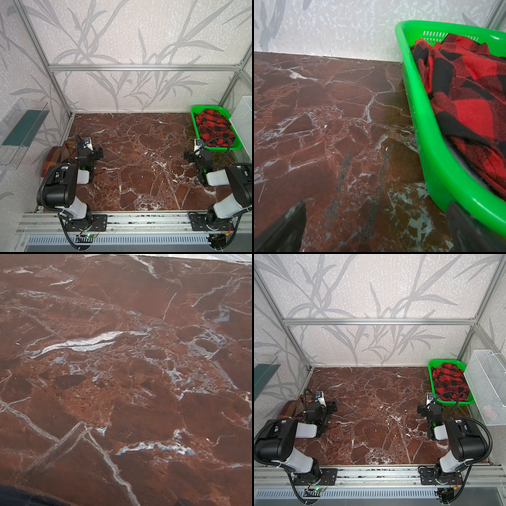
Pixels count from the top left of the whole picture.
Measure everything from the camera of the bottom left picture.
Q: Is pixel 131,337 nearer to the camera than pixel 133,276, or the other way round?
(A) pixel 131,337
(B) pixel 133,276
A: (A)
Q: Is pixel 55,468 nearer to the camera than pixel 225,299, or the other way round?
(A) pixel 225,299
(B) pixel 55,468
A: (B)
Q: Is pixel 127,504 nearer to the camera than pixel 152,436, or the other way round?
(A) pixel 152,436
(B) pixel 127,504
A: (B)
